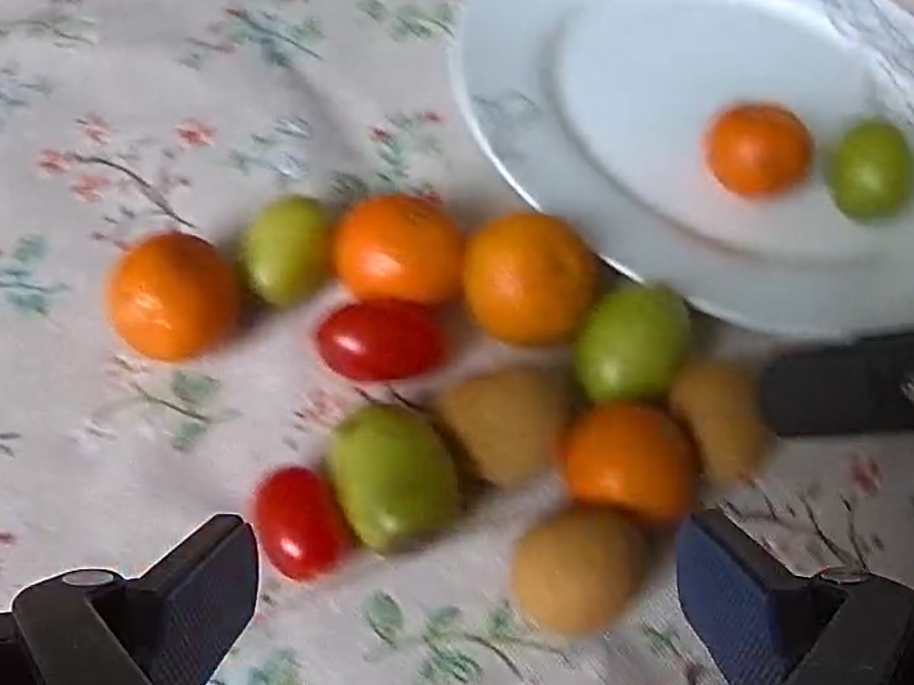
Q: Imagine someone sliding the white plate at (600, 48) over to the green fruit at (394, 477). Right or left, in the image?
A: Left.
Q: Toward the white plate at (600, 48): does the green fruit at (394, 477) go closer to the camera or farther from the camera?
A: Farther.
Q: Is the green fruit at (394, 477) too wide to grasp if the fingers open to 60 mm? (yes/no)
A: No.
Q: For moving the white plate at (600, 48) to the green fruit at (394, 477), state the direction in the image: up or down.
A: Down.
